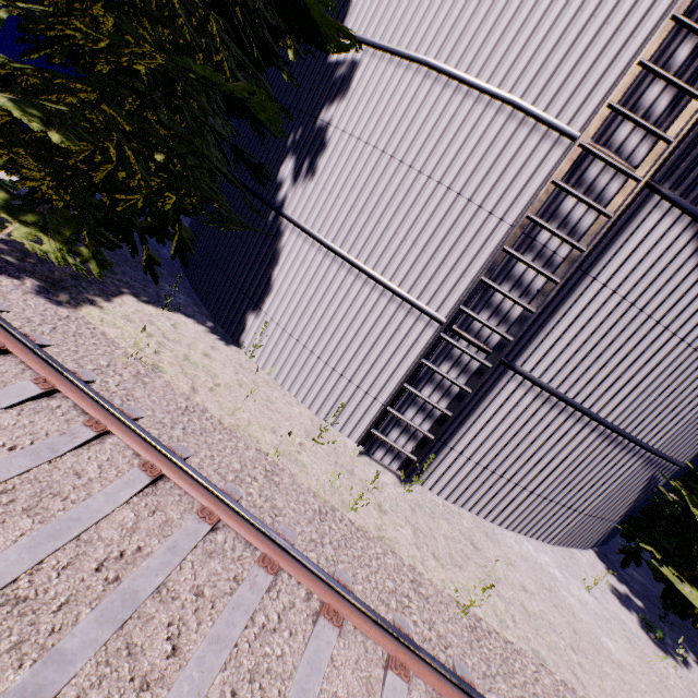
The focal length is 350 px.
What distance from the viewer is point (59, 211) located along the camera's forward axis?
5.77m

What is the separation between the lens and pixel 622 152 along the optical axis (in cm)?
477

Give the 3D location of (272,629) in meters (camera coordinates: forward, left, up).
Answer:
(3.05, 0.67, -2.46)

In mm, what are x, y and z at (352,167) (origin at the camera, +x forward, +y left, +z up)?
(5992, -66, 3118)

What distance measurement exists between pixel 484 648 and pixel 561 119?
6.91 m

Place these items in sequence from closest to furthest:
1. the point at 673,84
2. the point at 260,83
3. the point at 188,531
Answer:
the point at 188,531 → the point at 673,84 → the point at 260,83

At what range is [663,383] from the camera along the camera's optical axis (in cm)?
587

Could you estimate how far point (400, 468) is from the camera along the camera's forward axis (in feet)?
20.4

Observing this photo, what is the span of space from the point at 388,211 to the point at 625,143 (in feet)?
10.8

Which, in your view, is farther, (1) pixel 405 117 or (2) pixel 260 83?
(2) pixel 260 83

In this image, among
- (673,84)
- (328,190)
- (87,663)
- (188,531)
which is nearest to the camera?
(87,663)

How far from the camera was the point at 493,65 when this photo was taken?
5008 mm

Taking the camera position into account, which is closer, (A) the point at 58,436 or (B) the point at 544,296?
(A) the point at 58,436

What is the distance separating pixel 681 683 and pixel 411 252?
27.7ft

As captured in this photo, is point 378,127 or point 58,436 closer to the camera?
point 58,436

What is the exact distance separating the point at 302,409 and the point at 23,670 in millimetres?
4717

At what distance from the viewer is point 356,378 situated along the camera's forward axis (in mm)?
6371

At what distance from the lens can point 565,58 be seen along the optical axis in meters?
4.71

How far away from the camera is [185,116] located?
645 cm

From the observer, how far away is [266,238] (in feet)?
22.9

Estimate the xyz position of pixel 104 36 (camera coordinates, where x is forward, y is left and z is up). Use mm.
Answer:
(4973, 3489, 4452)

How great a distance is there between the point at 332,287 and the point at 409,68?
362 centimetres

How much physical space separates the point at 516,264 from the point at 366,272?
2.34 meters
